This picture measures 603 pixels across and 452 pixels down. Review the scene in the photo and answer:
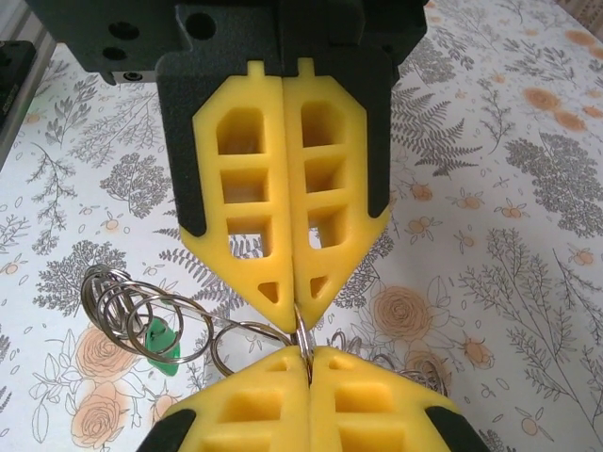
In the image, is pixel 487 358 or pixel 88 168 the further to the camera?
pixel 88 168

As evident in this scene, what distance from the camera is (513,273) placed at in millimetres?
281

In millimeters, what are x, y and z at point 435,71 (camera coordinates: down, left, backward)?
(-185, -157, -436)

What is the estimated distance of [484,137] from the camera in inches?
14.63

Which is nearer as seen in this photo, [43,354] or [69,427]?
[69,427]

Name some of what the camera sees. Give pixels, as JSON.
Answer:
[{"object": "rings", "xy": [127, 306]}, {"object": "green key", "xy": [162, 341]}, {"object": "ring", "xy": [301, 339]}]

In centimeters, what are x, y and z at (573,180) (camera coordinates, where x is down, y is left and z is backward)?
(-4.3, -25.3, -34.2)

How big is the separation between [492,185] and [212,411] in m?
0.336

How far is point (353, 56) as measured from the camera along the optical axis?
84 mm

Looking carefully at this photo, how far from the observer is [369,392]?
0.234ft

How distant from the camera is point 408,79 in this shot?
0.423m

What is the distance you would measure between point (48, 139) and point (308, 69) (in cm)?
35.3

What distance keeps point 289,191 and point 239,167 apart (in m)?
0.013

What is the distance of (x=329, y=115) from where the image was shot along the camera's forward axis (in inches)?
3.49

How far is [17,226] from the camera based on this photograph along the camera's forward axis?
11.12 inches

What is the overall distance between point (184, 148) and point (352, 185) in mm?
40

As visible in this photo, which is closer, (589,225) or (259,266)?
(259,266)

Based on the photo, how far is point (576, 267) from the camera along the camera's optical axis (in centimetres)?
28.6
